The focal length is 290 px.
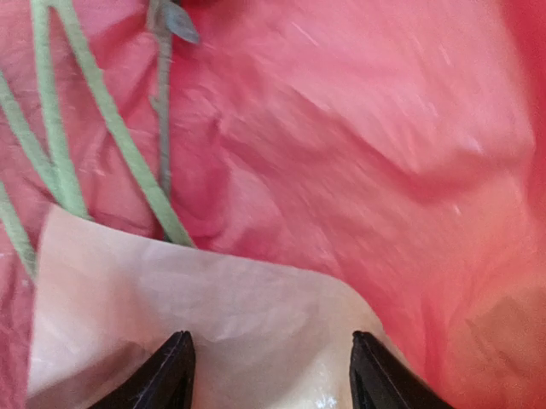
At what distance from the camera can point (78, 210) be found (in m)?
0.095

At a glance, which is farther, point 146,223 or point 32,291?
point 146,223

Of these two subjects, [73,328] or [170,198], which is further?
[170,198]

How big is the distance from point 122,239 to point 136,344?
0.040 metres

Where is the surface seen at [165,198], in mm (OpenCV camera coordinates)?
(-43, -1, 115)

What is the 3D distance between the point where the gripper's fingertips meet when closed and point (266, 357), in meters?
0.007

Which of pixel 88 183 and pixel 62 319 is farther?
pixel 88 183

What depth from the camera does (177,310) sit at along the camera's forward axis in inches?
3.85

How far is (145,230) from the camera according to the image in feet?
0.351

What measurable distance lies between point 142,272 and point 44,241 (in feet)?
0.130

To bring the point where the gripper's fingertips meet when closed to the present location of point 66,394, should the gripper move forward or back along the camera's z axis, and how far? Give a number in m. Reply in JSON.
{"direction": "back", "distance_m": 0.028}

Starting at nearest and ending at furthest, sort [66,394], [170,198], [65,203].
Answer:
[66,394] → [65,203] → [170,198]

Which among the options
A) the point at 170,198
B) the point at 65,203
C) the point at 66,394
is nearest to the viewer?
the point at 66,394

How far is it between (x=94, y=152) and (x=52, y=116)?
0.027m

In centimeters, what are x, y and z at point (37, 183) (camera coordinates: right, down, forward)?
(-8.9, -0.7, 8.7)

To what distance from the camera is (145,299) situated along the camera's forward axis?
0.314 ft

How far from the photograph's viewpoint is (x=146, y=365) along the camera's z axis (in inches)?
2.65

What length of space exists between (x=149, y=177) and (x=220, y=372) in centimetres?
8.2

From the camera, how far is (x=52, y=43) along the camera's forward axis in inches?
4.04

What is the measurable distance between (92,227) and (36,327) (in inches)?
1.72

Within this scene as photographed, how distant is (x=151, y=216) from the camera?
4.33 inches

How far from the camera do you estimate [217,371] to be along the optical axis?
9.3 cm

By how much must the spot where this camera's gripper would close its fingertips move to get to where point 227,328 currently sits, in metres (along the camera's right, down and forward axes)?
(-0.016, -0.005, 0.005)

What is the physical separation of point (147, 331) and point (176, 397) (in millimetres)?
27

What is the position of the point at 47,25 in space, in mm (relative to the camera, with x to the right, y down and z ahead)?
(-118, -93, 103)

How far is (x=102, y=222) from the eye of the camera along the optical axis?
3.88 inches

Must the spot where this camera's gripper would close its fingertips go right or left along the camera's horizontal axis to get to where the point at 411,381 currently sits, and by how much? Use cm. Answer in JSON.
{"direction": "right", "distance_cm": 3.6}
